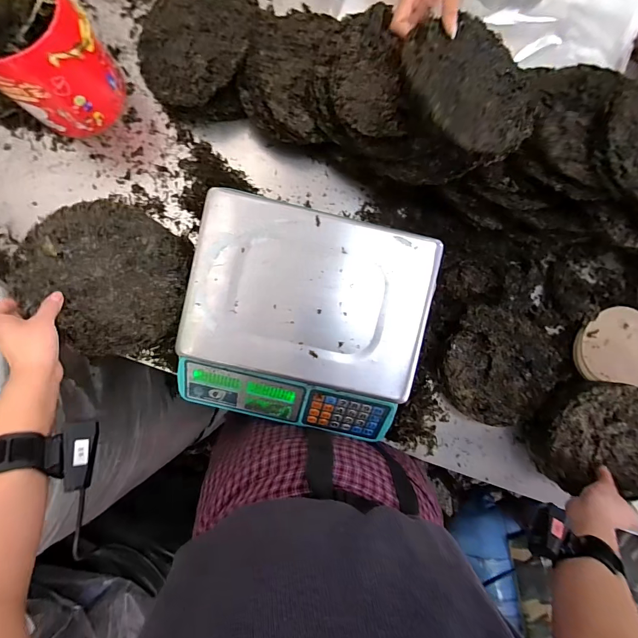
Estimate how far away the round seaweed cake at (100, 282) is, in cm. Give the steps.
Endpoints: (6, 281), (187, 281)
Real size ≈ 24.4 cm
Size in pixels = 187 − 6 = 181 px
Focal length ≈ 350 px
Distance = focal length × real size ÷ size in pixels = 350 × 24.4 ÷ 181 = 47.2 cm
